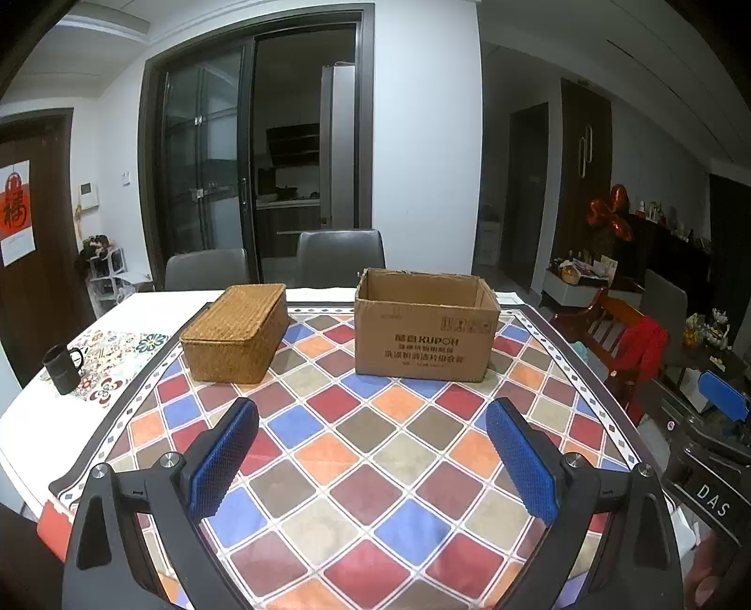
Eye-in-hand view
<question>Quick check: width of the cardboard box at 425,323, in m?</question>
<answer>0.231 m</answer>
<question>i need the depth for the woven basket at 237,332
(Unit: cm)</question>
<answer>46.4 cm</answer>
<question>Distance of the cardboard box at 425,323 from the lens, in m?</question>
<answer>0.445 m</answer>
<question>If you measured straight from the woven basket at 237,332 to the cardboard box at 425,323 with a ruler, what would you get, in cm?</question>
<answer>31.8 cm</answer>
